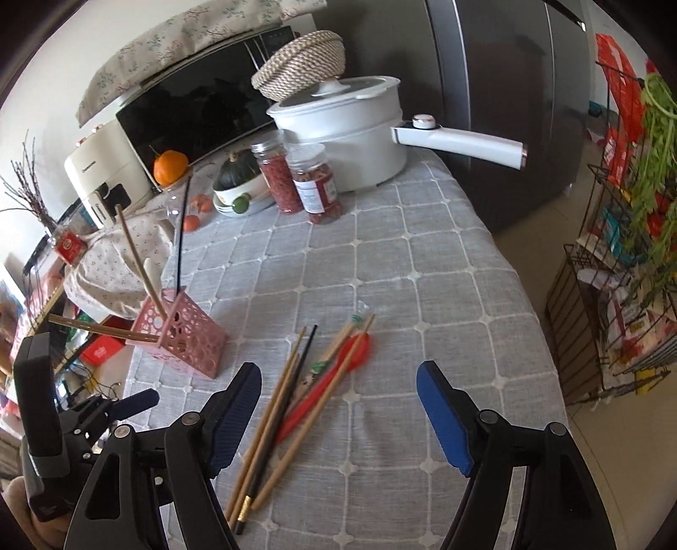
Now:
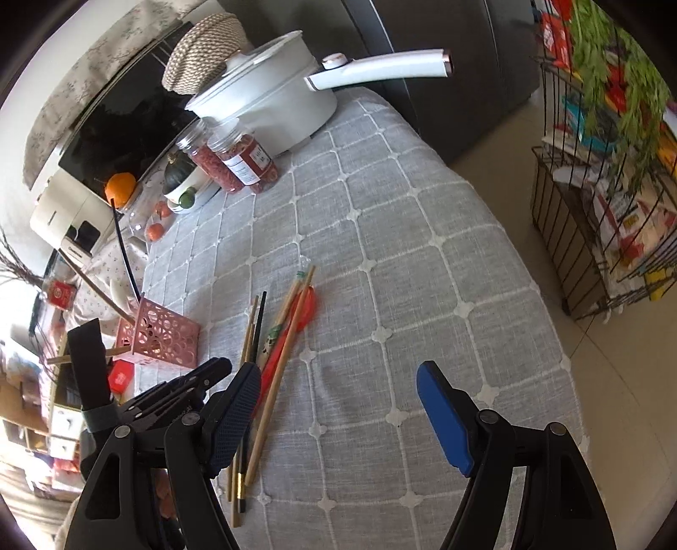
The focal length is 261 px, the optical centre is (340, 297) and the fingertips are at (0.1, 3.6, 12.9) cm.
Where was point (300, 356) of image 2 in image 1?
[343, 396]
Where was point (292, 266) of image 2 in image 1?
[346, 308]
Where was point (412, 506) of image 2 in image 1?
[428, 544]
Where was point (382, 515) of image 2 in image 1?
out of view
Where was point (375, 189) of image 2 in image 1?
[436, 257]
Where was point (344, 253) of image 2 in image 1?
[401, 310]
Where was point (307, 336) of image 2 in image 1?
[353, 379]
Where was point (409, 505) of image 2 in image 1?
[426, 544]
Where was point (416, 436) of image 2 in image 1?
[444, 484]
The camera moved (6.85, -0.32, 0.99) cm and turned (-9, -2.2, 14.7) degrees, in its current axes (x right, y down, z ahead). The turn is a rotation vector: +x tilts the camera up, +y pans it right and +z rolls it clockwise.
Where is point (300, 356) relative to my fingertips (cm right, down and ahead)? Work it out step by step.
In image 1: (343, 396)
Lens distortion: small
With the camera's turn undone = (343, 396) rotated by (9, 2.2, -14.7) degrees = (371, 347)
Disparity in x = 371 - 300 = 71 px
Pixels from centre = 371 - 340 = 31 px
Depth = (focal length × move right - pixels from centre × move ahead) / disparity = (261 × 6.85 - 31 × 0.99) / 71 = (1787.85 - 30.69) / 71 = 1757.16 / 71 = 24.7 cm
Right of the camera = (x - centre x) × depth / focal length = (300 - 340) × 24.7 / 261 = -3.8 cm
Down from the camera = (y - centre y) × depth / focal length = (356 - 297) × 24.7 / 261 = 5.6 cm
Offset = (right, down, depth) - fingertips = (-3.8, 5.6, 24.7) - (0.1, 3.6, 12.9) = (-3.9, 2.0, 11.8) cm
If I closed now, would that point be between the fingertips? no
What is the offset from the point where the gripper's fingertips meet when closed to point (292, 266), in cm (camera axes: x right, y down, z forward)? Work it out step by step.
In image 1: (346, 308)
Lens distortion: small
With the camera's turn undone = (346, 308) rotated by (9, 2.2, -14.7) degrees = (353, 264)
Disparity in x = 353 - 292 = 61 px
Pixels from centre = 353 - 340 = 13 px
Depth = (focal length × move right - pixels from centre × move ahead) / disparity = (261 × 6.85 - 13 × 0.99) / 61 = (1787.85 - 12.87) / 61 = 1774.98 / 61 = 29.1 cm
Right of the camera = (x - centre x) × depth / focal length = (292 - 340) × 29.1 / 261 = -5.4 cm
Down from the camera = (y - centre y) × depth / focal length = (266 - 297) × 29.1 / 261 = -3.5 cm
Offset = (right, down, depth) - fingertips = (-5.4, -3.5, 29.1) - (0.1, 3.6, 12.9) = (-5.5, -7.1, 16.2) cm
If I closed now, would that point be between the fingertips? no
